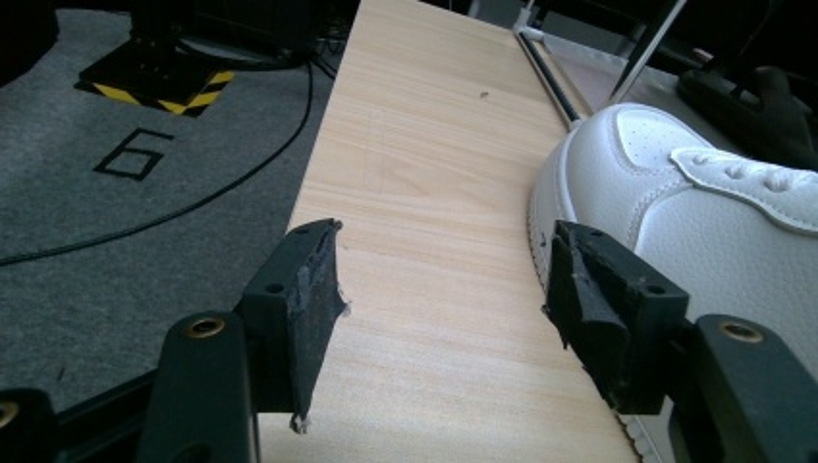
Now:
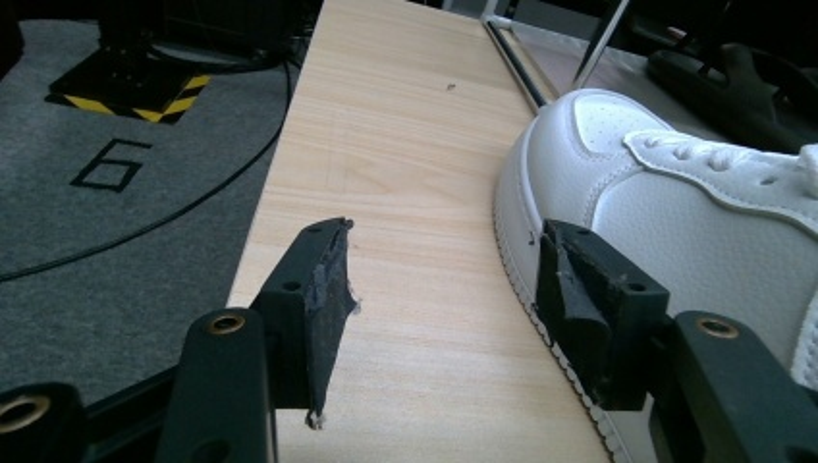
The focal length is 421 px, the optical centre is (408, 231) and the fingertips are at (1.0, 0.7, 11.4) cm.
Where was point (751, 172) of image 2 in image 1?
[813, 194]
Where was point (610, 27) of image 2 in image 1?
[652, 45]
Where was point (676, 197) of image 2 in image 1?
[729, 216]
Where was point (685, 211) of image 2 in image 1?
[740, 230]
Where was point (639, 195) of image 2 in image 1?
[689, 212]
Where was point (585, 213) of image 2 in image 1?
[630, 226]
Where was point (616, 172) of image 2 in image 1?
[663, 188]
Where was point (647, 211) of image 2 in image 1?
[697, 228]
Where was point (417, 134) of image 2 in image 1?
[452, 139]
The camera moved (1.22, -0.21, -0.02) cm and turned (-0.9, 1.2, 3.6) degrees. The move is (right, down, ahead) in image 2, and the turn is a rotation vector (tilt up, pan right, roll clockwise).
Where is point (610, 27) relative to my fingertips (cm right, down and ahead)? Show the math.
In image 1: (652, 45)
Lens distortion: small
Without the rotation = (652, 45) rotated by (0.9, -1.2, -3.6) degrees = (630, 25)
Shift in x = 630 - 610 = 20 px
Pixels from centre = 630 - 408 = 222 px
Depth = (focal length * move right - pixels from centre * move ahead) / shift = (421 * 1.22 - 222 * (-0.02)) / 20 = (513.62 - (-4.44)) / 20 = 518.06 / 20 = 25.9 cm
Right of the camera: about 12.6 cm
Down from the camera: about -12.7 cm
Offset = (right, down, depth) - fingertips = (12.6, -12.7, 25.9) - (1.0, 0.7, 11.4) = (11.6, -13.4, 14.5) cm
Would closing now pinch that exact spot? no
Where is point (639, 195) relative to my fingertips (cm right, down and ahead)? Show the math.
In image 1: (689, 212)
Lens distortion: small
Without the rotation = (689, 212) rotated by (0.9, -1.2, -3.6) degrees = (675, 189)
Shift in x = 675 - 639 = 36 px
Pixels from centre = 675 - 408 = 267 px
Depth = (focal length * move right - pixels from centre * move ahead) / shift = (421 * 1.22 - 267 * (-0.02)) / 36 = (513.62 - (-5.34)) / 36 = 518.96 / 36 = 14.4 cm
Right of the camera = (x - centre x) * depth / focal length = (639 - 408) * 14.4 / 421 = 7.9 cm
Down from the camera = (y - centre y) * depth / focal length = (195 - 231) * 14.4 / 421 = -1.2 cm
Offset = (right, down, depth) - fingertips = (7.9, -1.2, 14.4) - (1.0, 0.7, 11.4) = (6.9, -1.9, 3.0) cm
Would closing now pinch that exact spot? no
